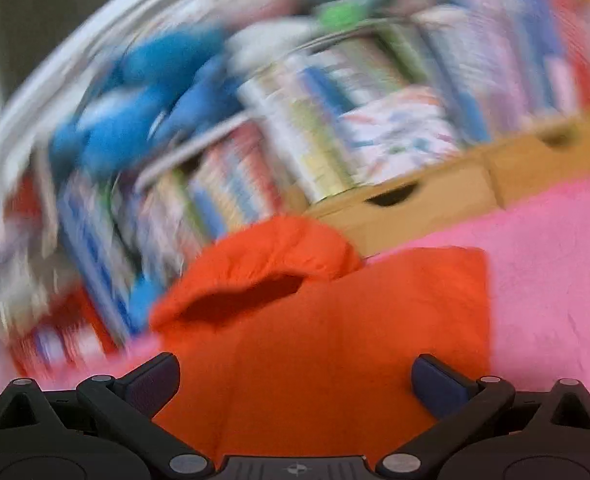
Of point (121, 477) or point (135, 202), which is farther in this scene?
point (135, 202)

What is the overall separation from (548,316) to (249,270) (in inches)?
10.58

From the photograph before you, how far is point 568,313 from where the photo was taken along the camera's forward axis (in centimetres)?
18.1

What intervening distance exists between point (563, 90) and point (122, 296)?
2.327 feet

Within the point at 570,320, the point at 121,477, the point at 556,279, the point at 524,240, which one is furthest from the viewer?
the point at 524,240

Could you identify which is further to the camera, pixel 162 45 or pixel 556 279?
pixel 162 45

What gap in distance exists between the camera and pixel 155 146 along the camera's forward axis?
0.492 m

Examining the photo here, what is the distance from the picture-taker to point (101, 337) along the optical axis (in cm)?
51.6

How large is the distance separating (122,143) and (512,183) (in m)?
0.524

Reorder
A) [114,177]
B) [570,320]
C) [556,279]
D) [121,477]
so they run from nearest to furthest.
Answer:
[121,477], [570,320], [556,279], [114,177]

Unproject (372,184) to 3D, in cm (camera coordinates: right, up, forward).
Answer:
(8.9, 6.5, 41.2)

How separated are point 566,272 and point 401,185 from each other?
21.9cm

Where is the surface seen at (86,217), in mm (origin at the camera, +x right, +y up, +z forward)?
(-320, 41, 494)

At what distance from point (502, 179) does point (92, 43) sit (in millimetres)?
753

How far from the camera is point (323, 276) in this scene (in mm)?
326

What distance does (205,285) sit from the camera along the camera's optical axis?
358 mm

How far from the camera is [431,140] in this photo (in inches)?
15.28

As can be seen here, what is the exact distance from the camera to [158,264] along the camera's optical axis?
1.693ft

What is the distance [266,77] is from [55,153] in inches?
14.19

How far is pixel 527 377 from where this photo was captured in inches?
6.14

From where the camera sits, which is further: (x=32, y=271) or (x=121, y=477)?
(x=32, y=271)

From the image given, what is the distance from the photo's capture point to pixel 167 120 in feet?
1.593

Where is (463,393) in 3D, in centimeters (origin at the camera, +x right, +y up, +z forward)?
(4.7, -4.2, 8.7)
